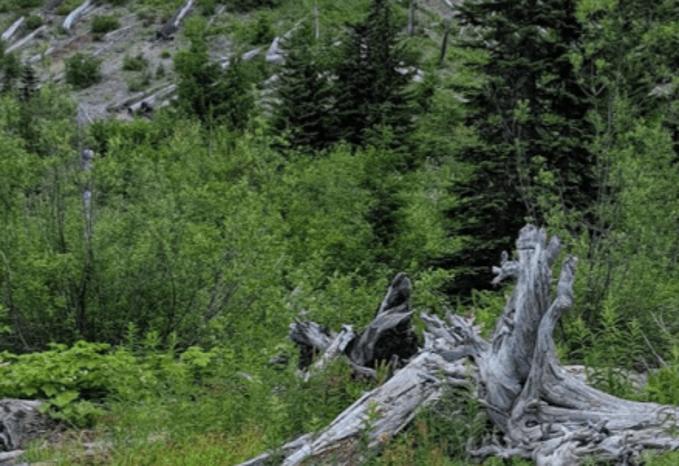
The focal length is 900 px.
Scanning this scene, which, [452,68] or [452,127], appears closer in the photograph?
[452,127]

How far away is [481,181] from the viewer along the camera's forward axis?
18717 mm

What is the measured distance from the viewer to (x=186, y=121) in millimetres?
30326

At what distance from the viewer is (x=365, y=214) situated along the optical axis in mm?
20765

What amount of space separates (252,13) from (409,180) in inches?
1482

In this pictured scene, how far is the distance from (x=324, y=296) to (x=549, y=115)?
765 centimetres

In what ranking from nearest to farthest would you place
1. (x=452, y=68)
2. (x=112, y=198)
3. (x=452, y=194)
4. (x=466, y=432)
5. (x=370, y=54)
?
(x=466, y=432) → (x=112, y=198) → (x=452, y=194) → (x=370, y=54) → (x=452, y=68)

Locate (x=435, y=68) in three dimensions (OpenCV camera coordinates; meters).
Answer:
(5.02, -8.33, 46.92)

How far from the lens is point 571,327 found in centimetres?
1161

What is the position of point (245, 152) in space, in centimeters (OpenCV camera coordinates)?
(-224, -195, 2351)

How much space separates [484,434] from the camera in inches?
356

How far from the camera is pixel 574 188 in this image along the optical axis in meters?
17.6

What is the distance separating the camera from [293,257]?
19367mm

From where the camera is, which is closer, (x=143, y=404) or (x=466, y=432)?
(x=466, y=432)

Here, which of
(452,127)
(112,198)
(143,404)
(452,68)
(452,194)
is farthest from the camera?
(452,68)

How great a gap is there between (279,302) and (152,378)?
9.13ft

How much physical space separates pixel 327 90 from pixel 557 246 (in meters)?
22.8

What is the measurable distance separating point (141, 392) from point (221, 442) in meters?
2.06

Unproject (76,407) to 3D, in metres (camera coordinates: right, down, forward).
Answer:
(-3.01, 2.07, 11.06)

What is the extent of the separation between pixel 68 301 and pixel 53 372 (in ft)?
6.70

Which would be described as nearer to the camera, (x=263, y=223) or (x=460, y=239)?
(x=263, y=223)

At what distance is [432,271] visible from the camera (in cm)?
1599

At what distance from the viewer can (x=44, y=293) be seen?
13.5 m
